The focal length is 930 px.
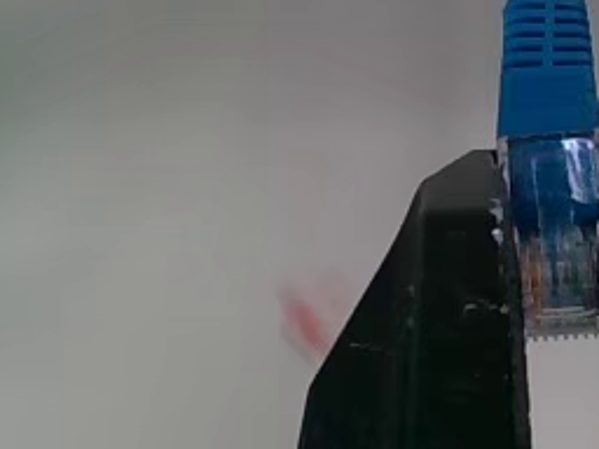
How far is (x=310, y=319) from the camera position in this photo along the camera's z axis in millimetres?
144

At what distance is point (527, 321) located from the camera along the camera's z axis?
0.286 feet

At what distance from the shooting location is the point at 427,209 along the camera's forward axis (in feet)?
0.269

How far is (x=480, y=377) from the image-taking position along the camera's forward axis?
6.5cm

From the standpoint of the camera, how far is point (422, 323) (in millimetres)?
69

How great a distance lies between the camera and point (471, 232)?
0.077 m

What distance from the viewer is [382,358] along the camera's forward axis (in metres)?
0.069

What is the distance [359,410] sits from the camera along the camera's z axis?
0.218ft

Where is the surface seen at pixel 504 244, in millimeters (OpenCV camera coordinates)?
(17, 2, 76)

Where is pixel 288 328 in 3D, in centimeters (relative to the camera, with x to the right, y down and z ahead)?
(-0.1, 1.5, 14.3)

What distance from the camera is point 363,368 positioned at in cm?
6.9
